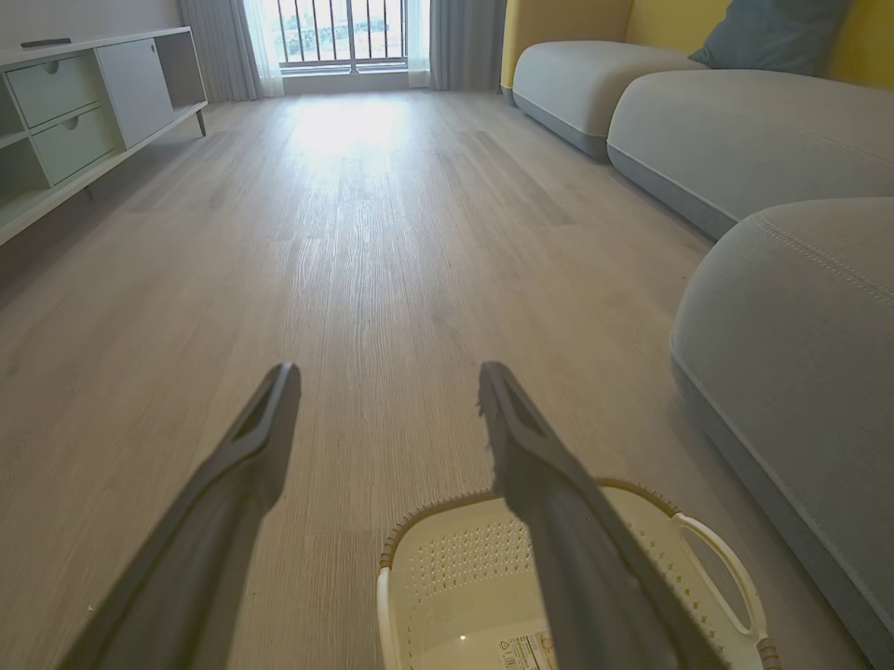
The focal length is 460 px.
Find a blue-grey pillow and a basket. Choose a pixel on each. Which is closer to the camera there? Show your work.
Blue-grey pillow: at (776, 33), depth ≈ 132.5 cm
Basket: at (462, 617), depth ≈ 48.6 cm
Compare the depths: 48.6 < 132.5
Closer to the camera: basket
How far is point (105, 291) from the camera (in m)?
1.13
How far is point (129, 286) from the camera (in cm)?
114.7
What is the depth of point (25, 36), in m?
1.48
